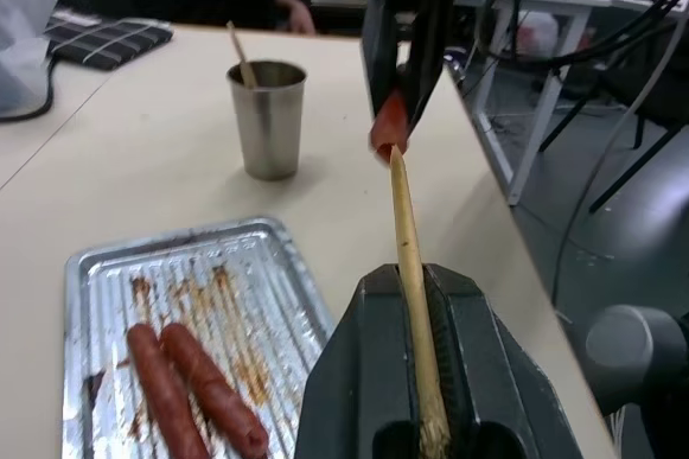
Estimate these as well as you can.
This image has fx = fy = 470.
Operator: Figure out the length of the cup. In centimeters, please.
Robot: 9.9 cm.
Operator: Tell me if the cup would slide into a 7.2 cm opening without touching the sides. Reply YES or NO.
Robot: YES.
